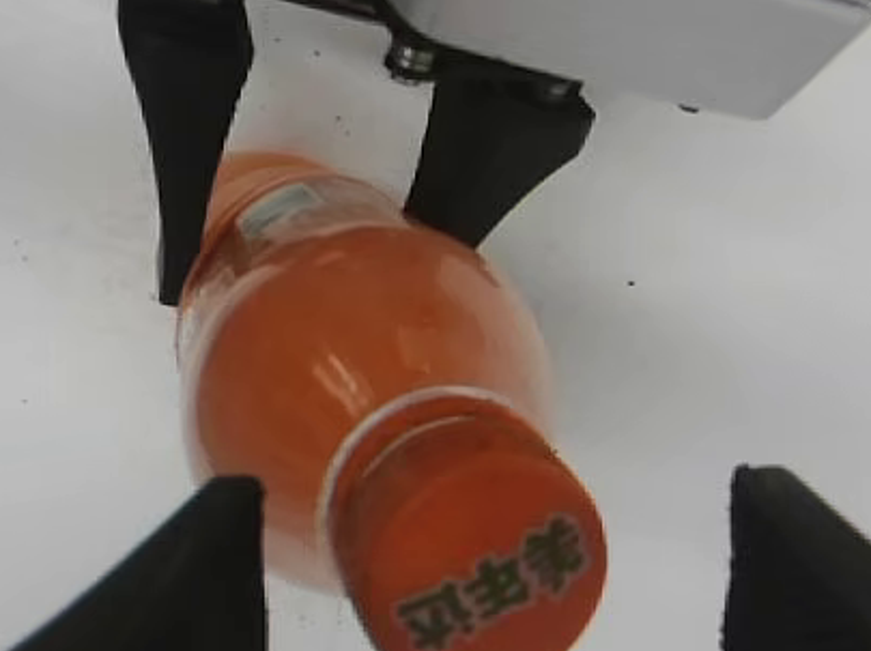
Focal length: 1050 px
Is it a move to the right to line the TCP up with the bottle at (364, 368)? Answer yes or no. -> No
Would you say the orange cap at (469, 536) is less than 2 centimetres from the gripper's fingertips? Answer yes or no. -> Yes
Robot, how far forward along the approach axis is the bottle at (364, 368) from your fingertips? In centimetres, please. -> 3.5 centimetres
